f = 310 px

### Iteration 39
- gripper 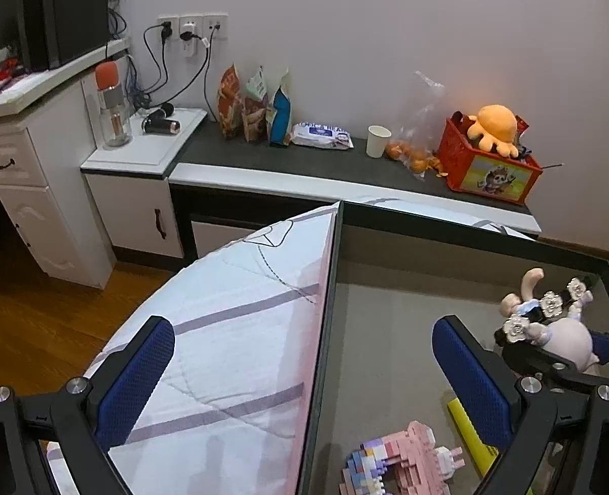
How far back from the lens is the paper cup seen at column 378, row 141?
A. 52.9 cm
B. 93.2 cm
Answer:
B. 93.2 cm
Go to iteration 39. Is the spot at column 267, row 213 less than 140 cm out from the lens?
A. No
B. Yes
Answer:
B. Yes
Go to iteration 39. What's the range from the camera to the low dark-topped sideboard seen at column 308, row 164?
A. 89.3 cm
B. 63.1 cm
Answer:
A. 89.3 cm

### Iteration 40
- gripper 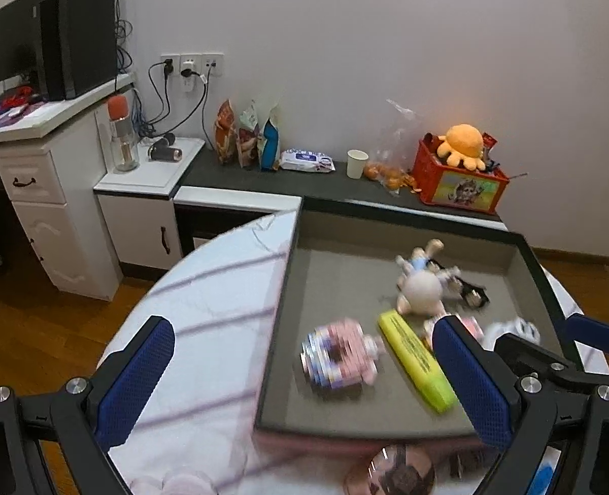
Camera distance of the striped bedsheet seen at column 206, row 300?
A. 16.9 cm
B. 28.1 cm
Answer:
B. 28.1 cm

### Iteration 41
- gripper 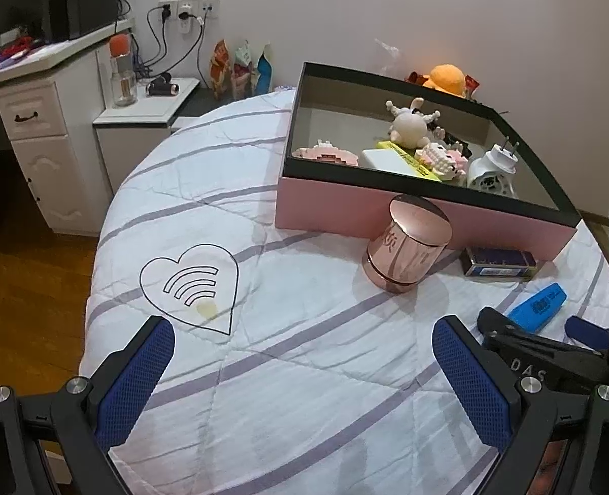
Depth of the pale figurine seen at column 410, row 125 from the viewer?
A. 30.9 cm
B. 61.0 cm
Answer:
A. 30.9 cm
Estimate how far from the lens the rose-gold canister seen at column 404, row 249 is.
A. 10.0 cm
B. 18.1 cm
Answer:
B. 18.1 cm
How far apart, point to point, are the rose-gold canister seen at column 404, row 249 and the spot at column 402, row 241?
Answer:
0.6 cm
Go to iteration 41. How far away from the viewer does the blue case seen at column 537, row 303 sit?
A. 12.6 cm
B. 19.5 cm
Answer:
B. 19.5 cm
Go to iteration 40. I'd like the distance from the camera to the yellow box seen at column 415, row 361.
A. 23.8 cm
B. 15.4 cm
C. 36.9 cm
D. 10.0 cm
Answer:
A. 23.8 cm

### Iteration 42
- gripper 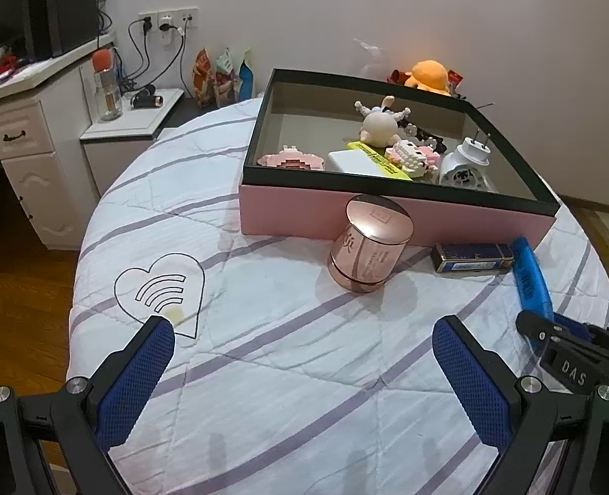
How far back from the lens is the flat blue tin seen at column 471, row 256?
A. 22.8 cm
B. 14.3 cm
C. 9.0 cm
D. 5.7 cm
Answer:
A. 22.8 cm
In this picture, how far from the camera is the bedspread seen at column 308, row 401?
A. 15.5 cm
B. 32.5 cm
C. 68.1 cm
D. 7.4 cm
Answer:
A. 15.5 cm
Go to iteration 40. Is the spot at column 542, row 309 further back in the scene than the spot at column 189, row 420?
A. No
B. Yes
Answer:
B. Yes
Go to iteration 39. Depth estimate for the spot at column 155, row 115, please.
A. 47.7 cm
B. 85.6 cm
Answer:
B. 85.6 cm

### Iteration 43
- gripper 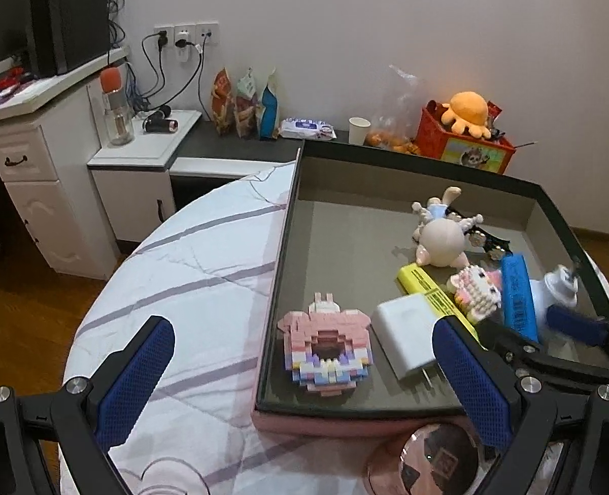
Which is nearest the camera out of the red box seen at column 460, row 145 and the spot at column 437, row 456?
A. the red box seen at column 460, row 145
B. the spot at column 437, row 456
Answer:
B. the spot at column 437, row 456
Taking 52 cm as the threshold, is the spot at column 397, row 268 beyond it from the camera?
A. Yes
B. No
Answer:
B. No
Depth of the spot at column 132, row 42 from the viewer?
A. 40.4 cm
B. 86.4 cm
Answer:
B. 86.4 cm
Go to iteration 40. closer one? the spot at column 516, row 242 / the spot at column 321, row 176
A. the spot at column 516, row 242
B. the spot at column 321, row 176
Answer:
A. the spot at column 516, row 242
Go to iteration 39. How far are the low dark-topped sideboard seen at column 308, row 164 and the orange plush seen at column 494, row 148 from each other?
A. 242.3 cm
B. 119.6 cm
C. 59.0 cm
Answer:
C. 59.0 cm

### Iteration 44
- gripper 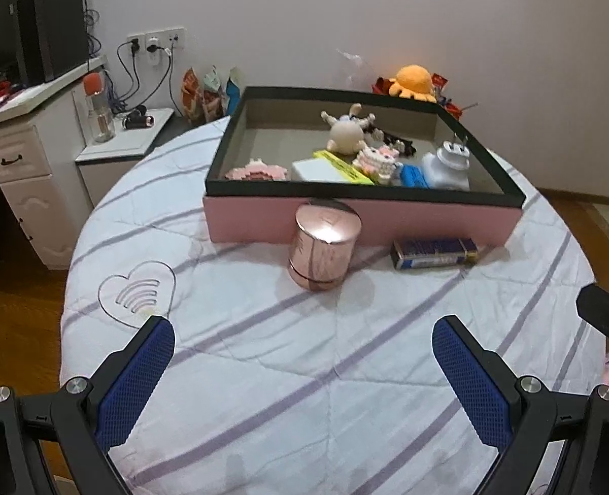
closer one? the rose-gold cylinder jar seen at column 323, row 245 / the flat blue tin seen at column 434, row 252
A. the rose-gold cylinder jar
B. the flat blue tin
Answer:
A. the rose-gold cylinder jar
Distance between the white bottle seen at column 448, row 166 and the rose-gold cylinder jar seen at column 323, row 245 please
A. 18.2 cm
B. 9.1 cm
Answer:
A. 18.2 cm
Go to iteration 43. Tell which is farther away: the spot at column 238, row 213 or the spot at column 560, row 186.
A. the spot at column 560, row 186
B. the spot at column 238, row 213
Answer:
A. the spot at column 560, row 186
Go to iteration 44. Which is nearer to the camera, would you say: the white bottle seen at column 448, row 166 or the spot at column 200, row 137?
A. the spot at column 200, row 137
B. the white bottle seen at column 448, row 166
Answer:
B. the white bottle seen at column 448, row 166
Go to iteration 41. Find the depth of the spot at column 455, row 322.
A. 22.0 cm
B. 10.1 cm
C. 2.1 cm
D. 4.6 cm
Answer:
B. 10.1 cm
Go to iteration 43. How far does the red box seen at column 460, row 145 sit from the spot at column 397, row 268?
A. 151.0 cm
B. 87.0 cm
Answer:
B. 87.0 cm
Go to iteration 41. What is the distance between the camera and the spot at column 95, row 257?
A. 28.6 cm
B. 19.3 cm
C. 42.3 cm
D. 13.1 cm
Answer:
B. 19.3 cm
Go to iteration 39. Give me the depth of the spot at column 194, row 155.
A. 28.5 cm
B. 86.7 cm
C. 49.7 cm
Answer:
B. 86.7 cm
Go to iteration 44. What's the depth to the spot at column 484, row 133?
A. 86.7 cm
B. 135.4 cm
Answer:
B. 135.4 cm
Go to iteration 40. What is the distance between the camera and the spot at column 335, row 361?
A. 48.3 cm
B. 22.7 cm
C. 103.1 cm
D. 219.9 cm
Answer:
B. 22.7 cm
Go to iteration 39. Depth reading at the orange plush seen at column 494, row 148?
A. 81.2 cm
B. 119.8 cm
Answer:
A. 81.2 cm
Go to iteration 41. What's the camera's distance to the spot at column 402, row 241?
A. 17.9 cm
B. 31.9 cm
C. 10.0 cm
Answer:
A. 17.9 cm
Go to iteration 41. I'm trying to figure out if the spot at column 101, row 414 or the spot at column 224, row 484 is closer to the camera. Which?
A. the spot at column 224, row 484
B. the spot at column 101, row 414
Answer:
B. the spot at column 101, row 414
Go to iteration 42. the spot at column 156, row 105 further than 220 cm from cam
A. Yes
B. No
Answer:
B. No
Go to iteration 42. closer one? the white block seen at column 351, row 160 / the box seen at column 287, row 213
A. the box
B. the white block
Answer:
A. the box
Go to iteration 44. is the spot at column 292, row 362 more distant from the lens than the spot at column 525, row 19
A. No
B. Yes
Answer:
A. No
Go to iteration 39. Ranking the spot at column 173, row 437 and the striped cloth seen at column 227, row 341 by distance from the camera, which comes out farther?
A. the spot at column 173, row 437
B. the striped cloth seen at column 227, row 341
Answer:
B. the striped cloth seen at column 227, row 341
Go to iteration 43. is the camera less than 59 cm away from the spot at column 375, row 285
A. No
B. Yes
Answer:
B. Yes
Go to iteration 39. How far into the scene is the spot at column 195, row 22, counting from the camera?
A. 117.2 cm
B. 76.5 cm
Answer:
B. 76.5 cm
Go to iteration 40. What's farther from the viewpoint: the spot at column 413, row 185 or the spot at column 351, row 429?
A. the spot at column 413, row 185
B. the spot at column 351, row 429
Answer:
A. the spot at column 413, row 185
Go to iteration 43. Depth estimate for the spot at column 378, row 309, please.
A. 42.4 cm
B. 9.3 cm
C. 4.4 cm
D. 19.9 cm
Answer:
D. 19.9 cm
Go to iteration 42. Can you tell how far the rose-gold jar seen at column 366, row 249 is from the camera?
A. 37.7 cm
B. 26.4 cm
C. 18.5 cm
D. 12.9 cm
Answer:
C. 18.5 cm
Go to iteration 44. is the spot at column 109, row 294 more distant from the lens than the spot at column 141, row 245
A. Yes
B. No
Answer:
B. No
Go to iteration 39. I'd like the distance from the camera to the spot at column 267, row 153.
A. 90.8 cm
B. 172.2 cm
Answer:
A. 90.8 cm
